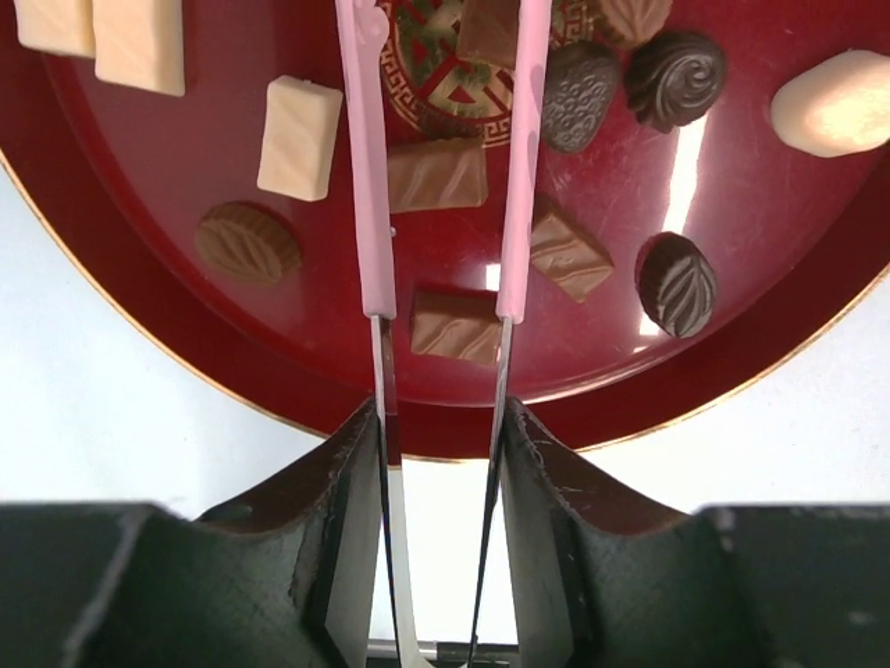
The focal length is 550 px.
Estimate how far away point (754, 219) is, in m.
0.192
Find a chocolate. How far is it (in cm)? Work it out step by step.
Pixel: (675, 77)
Edge pixels: (655, 37), (695, 118)
Apparent span = sqrt((695 - 655)^2 + (118 - 37)^2) = 90 px
Real span: about 2.7 cm
Distance = focal length * real span / apparent span = 550 * 2.7 / 90 = 16.5 cm
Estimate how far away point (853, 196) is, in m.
0.186
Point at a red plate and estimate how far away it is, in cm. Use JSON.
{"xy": [121, 167], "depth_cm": 18.9}
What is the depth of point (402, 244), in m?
0.200
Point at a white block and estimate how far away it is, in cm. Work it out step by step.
Pixel: (301, 107)
Edge pixels: (289, 195), (306, 81)
Apparent span = sqrt((306 - 289)^2 + (195 - 81)^2) = 115 px
Real span: about 3.5 cm
Distance = focal length * real span / apparent span = 550 * 3.5 / 115 = 16.7 cm
